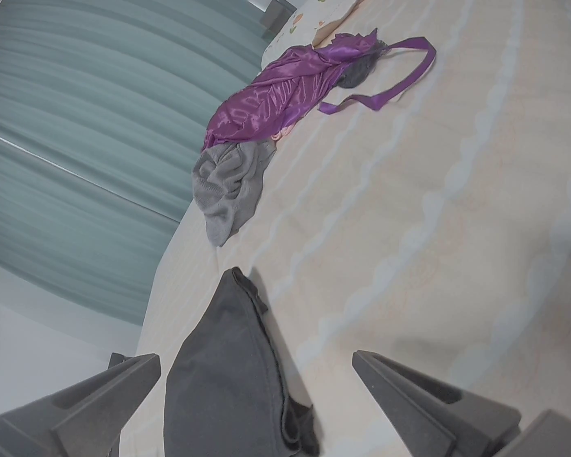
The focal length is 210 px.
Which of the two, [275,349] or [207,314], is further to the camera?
[207,314]

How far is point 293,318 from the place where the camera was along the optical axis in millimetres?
180

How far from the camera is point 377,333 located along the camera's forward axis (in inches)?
4.75

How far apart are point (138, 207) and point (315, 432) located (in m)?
1.84

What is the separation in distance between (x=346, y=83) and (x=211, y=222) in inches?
13.74

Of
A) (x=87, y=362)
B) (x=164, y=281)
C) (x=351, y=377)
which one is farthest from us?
(x=87, y=362)

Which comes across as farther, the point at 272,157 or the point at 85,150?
the point at 85,150

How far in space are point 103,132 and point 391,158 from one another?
1.77m

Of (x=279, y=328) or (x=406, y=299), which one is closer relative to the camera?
(x=406, y=299)

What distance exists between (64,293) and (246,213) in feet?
9.01

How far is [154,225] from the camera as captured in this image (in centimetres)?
157.0

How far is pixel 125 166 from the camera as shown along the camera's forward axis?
1.28 metres

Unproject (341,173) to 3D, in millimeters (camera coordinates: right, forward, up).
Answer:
(59, 222, 58)

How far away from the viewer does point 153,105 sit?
1.16m

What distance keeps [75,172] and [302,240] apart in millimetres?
1911

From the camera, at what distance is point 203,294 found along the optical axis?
0.38 meters

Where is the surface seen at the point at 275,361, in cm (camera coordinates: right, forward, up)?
(-0.6, 15.5, -11.0)

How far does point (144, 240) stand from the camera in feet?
5.25

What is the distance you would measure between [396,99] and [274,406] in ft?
0.99

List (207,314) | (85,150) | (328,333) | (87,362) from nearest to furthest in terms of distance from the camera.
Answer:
(328,333) → (207,314) → (85,150) → (87,362)

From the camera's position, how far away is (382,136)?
0.643ft

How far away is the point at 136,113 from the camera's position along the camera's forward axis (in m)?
1.14

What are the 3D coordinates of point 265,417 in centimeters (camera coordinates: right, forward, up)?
(-1.1, 13.2, -15.4)
